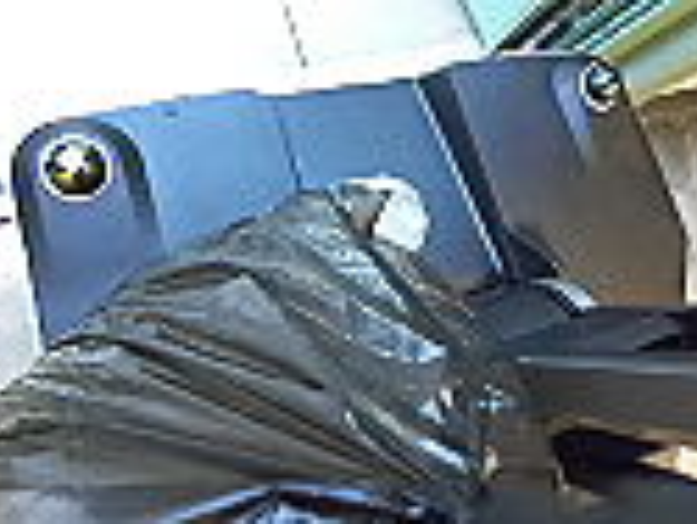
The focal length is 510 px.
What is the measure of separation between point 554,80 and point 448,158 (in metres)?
0.15

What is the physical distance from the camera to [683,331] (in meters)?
0.26

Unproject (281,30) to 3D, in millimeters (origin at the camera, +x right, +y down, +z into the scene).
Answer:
(-103, -358, 781)

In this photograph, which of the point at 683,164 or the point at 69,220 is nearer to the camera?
the point at 69,220

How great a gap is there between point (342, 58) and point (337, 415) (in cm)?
77.1

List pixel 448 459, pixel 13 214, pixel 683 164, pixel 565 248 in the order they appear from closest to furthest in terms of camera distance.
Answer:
pixel 448 459, pixel 13 214, pixel 565 248, pixel 683 164

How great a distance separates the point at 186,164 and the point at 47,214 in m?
0.11

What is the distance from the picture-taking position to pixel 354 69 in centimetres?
81.8

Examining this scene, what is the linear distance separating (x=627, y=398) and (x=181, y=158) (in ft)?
1.22

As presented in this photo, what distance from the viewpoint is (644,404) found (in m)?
0.21

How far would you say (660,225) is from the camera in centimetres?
56.8

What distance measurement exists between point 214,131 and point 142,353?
0.33 meters

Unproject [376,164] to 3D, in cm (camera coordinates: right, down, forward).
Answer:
(2.9, -10.0, 52.0)

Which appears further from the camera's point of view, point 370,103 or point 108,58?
point 108,58

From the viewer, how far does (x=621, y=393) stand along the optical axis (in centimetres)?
21.5

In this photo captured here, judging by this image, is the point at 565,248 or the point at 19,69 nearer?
the point at 565,248

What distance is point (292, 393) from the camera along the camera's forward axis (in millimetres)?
140

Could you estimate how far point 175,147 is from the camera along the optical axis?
433 millimetres

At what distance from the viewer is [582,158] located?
21.89 inches

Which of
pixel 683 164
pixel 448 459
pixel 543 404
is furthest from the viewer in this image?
pixel 683 164

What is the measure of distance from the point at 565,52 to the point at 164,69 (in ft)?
1.74

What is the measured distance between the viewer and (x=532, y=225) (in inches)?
20.42

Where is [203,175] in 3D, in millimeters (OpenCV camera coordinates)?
(-125, -75, 435)
